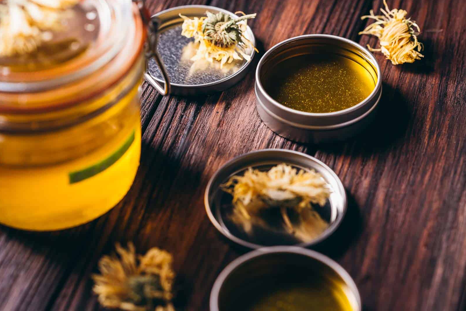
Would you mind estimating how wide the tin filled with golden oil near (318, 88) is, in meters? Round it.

About 0.06 m.

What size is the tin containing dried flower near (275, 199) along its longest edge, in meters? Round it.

0.06 m end to end.

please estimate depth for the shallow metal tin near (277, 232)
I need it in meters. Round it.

Estimated at 0.39 m.

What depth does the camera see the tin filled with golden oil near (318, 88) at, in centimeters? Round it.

The depth is 44 cm.

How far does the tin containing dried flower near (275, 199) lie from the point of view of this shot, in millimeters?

Maybe 392 mm.

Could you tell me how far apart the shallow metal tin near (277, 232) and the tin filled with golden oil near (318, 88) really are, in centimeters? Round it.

About 9 cm apart.

